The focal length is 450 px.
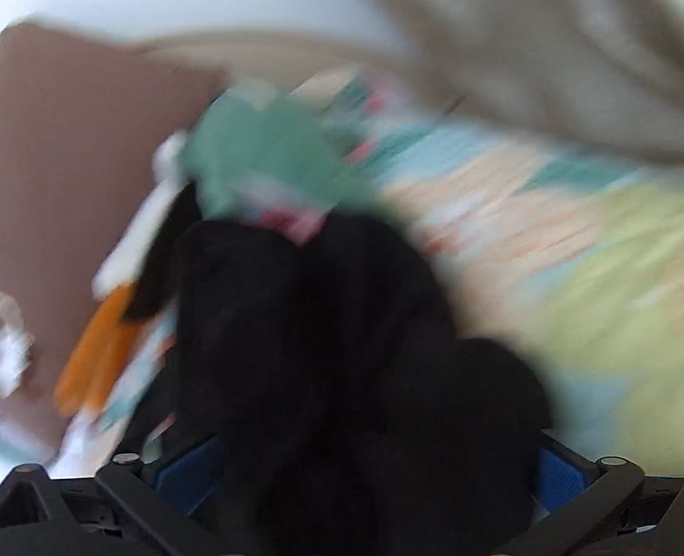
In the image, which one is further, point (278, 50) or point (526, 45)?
point (278, 50)

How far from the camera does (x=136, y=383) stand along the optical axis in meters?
0.449

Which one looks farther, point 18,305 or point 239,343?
point 18,305

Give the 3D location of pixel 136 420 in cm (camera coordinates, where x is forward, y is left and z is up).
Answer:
(37.5, 18.8, -12.4)

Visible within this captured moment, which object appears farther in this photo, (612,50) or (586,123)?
(586,123)

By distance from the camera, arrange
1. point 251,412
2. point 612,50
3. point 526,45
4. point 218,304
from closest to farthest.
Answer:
point 251,412 < point 218,304 < point 612,50 < point 526,45

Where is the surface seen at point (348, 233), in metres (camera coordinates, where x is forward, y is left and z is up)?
(0.206, -0.003, 0.020)

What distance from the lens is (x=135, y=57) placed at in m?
0.456

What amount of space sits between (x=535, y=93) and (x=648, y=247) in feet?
1.513

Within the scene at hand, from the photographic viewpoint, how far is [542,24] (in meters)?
0.410

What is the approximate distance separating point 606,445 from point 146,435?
359 millimetres

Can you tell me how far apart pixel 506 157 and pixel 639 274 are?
0.111 m

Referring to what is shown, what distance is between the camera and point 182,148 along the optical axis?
474 millimetres

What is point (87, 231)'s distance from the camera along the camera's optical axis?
19.45 inches

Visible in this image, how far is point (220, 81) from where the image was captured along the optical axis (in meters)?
0.486

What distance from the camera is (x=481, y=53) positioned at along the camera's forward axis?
0.526 meters

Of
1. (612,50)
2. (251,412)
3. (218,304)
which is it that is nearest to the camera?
(251,412)

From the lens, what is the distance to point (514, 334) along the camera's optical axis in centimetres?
14.8

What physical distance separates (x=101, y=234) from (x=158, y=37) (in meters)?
0.360

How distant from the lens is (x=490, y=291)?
167 mm

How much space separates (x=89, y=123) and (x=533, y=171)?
19.14 inches

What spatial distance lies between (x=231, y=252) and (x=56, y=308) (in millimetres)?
436

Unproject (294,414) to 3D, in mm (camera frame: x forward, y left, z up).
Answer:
(153, 17, -47)
